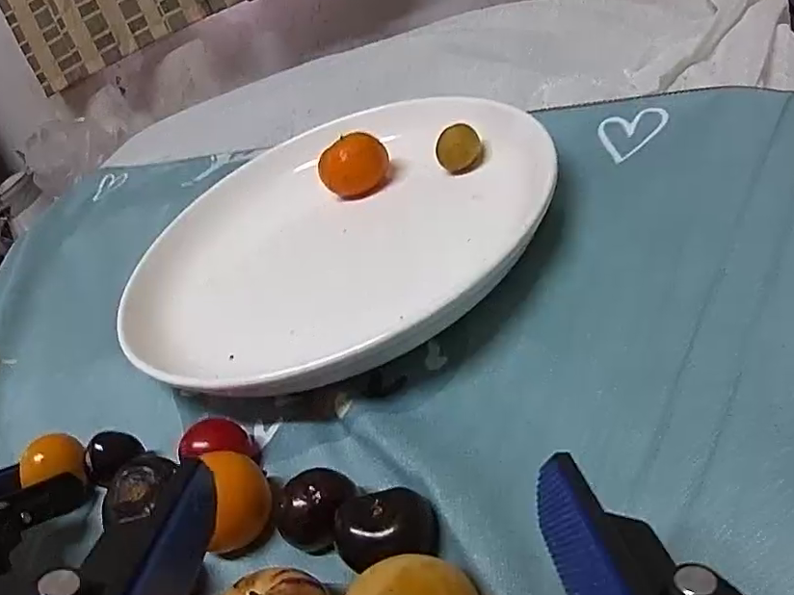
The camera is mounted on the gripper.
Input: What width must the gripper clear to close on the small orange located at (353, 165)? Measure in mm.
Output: It measures about 44 millimeters.
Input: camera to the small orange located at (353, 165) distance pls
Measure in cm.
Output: Approximately 36 centimeters.
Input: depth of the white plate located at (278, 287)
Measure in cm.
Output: Somewhere near 33 centimeters.
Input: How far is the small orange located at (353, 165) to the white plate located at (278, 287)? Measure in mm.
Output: It comes to 92 millimeters.
